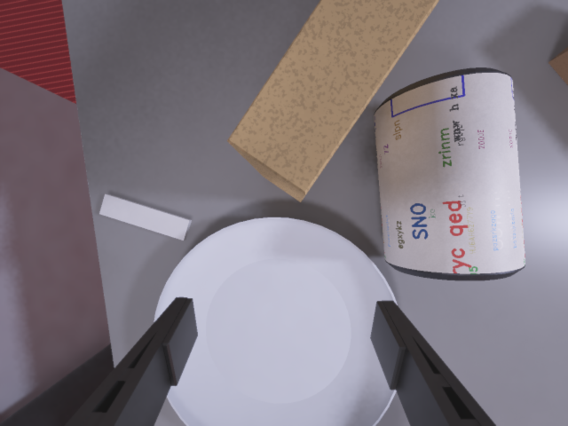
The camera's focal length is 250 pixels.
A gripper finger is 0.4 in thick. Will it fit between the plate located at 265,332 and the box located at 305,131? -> yep
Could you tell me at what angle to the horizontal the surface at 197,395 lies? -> 25°
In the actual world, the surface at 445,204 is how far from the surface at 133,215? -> 8.8 in
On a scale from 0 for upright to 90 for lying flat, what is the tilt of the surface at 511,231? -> 68°
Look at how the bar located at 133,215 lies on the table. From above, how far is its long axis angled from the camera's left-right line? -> 17°
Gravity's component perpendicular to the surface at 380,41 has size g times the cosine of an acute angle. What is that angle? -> 0°
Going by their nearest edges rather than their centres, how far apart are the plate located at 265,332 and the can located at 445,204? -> 0.3 in
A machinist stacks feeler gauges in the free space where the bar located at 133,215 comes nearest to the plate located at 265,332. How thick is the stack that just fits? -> 0.7 in
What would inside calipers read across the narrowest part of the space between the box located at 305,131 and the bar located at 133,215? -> 2.8 in
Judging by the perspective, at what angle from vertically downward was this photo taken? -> 3°
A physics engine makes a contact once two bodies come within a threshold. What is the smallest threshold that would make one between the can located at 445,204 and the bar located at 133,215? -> 5.9 in
